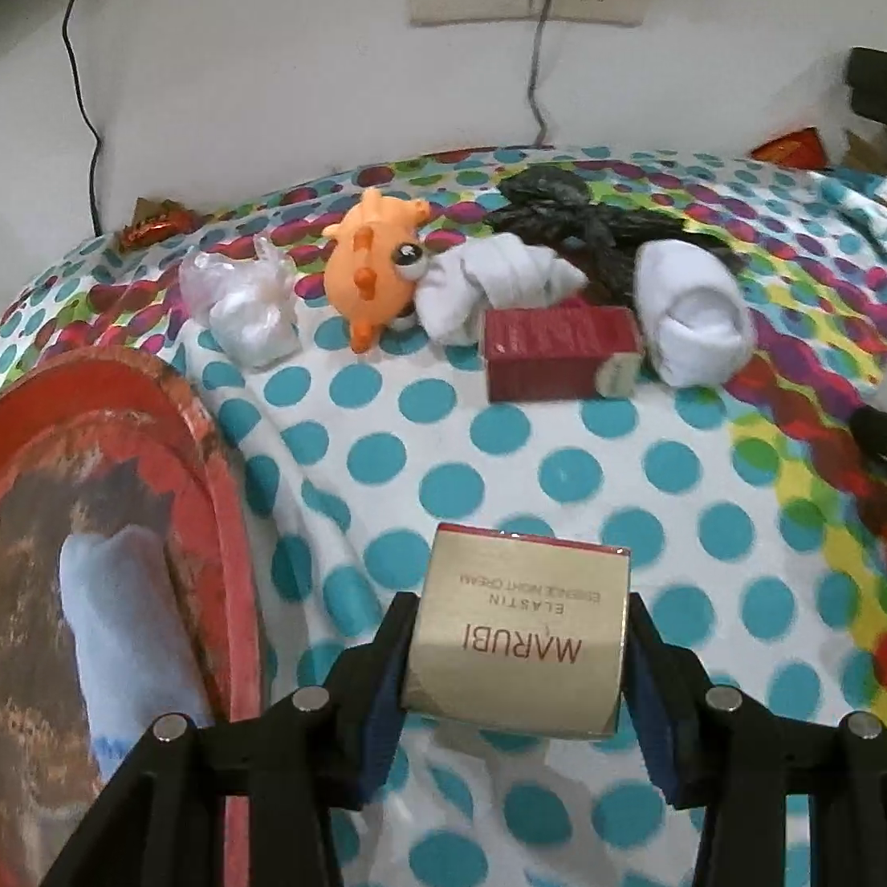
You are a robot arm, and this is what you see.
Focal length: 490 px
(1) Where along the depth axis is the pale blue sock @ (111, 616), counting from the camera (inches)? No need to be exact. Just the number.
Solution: 5
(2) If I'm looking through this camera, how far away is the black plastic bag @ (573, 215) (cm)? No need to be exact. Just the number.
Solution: 23
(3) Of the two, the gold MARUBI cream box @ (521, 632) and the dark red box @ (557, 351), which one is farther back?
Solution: dark red box
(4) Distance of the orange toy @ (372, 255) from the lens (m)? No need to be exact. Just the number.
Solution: 0.18
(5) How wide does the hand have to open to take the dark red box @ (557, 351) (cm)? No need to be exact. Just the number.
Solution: 4
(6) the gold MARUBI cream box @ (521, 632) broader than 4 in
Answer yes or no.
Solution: No
